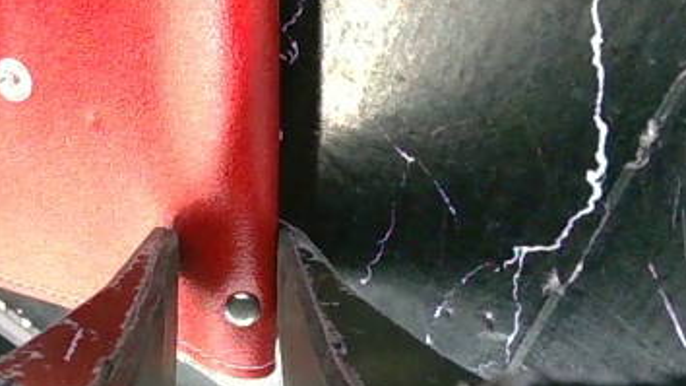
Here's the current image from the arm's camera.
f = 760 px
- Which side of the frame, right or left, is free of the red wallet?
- right
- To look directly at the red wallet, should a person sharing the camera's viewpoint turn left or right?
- left
